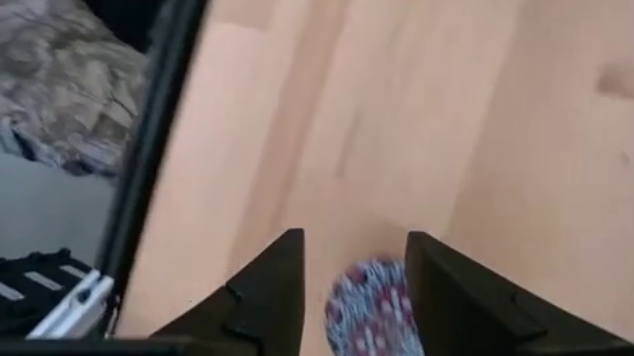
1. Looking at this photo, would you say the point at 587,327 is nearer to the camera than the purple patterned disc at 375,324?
Yep
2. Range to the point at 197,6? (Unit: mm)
I'd estimate 287 mm.
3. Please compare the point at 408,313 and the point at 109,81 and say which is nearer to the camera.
The point at 408,313, I think.
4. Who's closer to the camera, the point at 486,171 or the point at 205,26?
The point at 486,171, I think.
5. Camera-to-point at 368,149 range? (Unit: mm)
It's roughly 250 mm from the lens.
